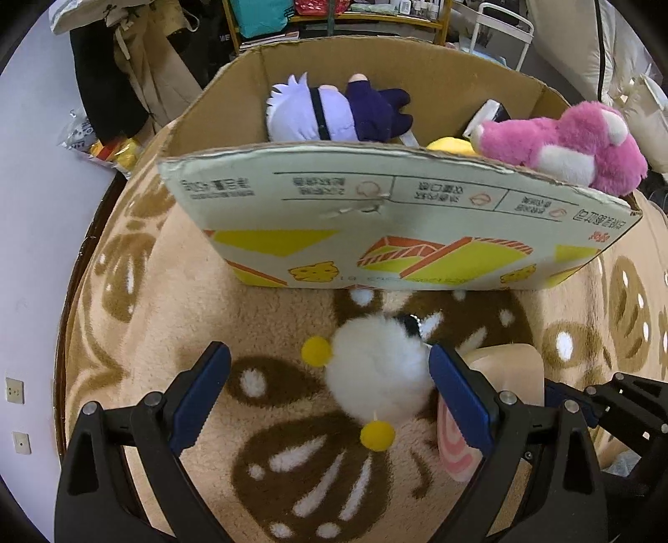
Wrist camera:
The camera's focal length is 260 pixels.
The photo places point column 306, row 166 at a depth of 6.6 cm.
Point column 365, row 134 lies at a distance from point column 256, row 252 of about 11.6 cm.
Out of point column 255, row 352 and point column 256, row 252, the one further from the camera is point column 255, row 352.
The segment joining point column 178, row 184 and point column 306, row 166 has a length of 4.5 cm.
